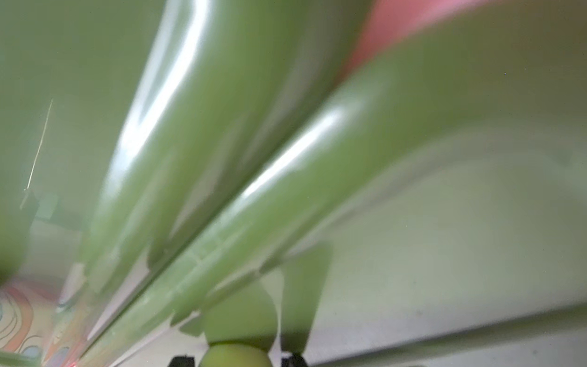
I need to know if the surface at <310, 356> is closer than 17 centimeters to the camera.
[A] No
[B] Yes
B
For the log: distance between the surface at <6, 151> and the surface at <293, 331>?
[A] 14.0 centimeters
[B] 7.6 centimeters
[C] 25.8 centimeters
B
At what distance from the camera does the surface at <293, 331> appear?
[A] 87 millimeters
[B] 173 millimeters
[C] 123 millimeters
A
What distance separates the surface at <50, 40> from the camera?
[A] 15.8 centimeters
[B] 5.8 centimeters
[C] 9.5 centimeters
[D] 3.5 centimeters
D
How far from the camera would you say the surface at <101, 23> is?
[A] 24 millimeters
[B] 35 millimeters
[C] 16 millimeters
B
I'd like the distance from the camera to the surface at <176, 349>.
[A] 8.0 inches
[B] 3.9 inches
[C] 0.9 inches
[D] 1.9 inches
B
